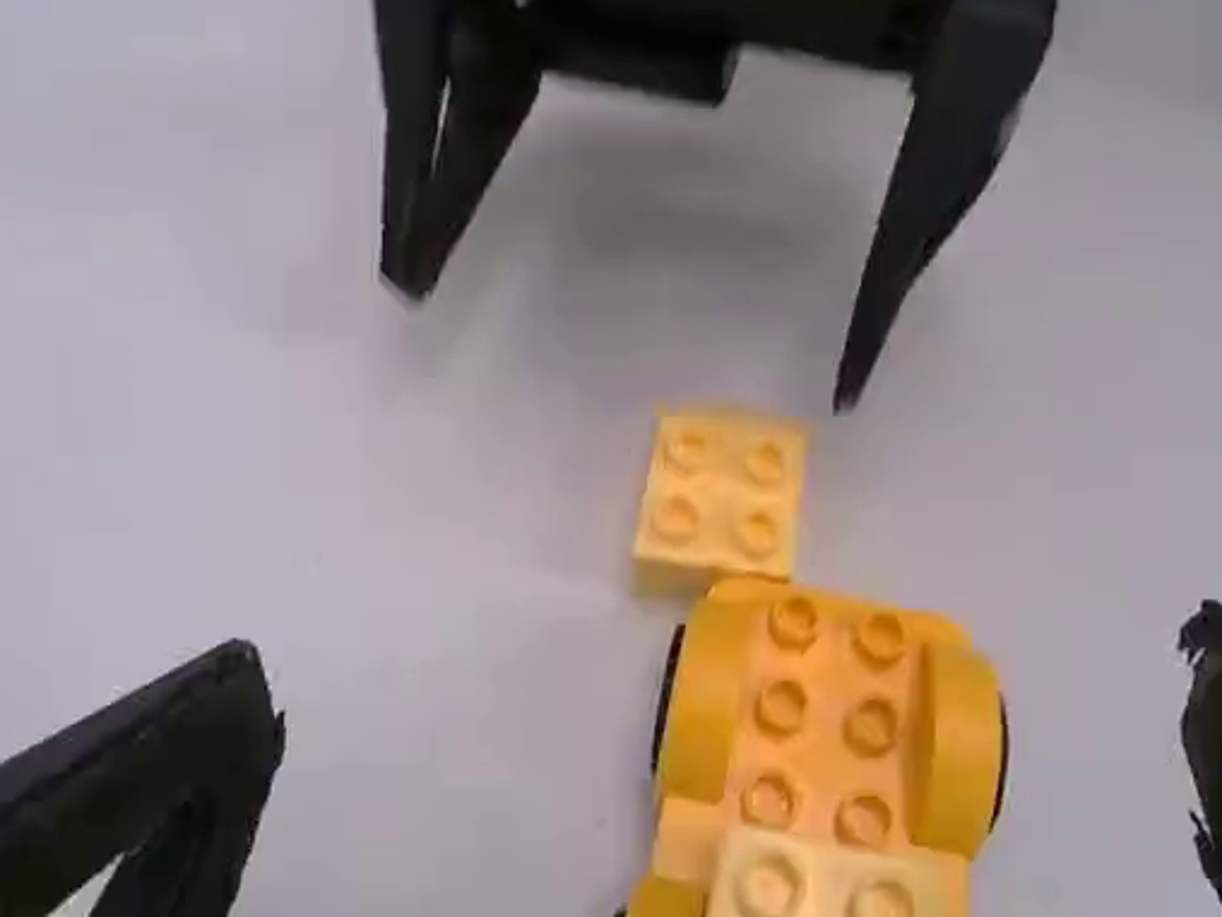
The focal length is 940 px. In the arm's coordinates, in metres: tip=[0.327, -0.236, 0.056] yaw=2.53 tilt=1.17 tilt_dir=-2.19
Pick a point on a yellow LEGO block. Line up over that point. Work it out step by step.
Yellow LEGO block: pixel (725, 472)
Going straight down, the gripper lands at: (726, 838)
Offset right in the picture ~ 0.000 m
Offset up in the picture ~ 0.072 m
Picture right, in the arm's axes = (cos(yaw), sin(yaw)) = (cos(2.53), sin(2.53)) = (-0.819, 0.574)
Picture up, in the arm's axes = (-sin(yaw), cos(yaw)) = (-0.574, -0.819)
Move = offset right * picture right + offset up * picture up = 0.000 * (-0.819, 0.574) + 0.072 * (-0.574, -0.819) = (-0.041, -0.059) m
Goal = tip + move = (0.327, -0.236) + (-0.041, -0.059) = (0.286, -0.295) m
Distance to move = sqrt((-0.041)**2 + (-0.059)**2) = 0.072 m
Lined up to begin with (within 0.02 m)? 0.072 >= 0.02, so no
